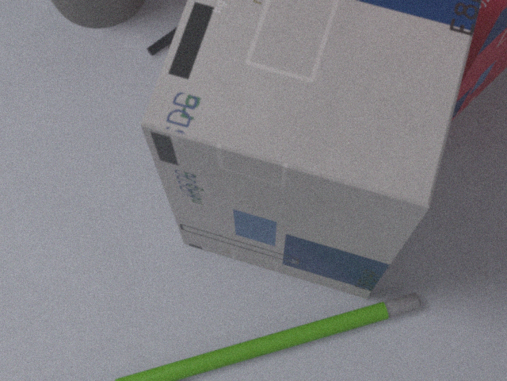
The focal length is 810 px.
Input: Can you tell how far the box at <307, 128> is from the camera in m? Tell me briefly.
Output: Around 0.214 m.
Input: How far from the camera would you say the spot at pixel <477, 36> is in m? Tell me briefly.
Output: Depth: 0.265 m.
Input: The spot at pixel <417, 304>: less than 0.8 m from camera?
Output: Yes
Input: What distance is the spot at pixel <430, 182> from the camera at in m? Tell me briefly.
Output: The spot at pixel <430, 182> sits about 0.209 m away.
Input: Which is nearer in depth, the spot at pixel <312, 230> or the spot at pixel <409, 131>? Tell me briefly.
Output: The spot at pixel <409, 131>, by the look of it.
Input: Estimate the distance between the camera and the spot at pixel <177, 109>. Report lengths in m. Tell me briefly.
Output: About 0.216 m from the camera.
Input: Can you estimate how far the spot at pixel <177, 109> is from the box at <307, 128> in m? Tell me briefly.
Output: That's roughly 0.035 m.
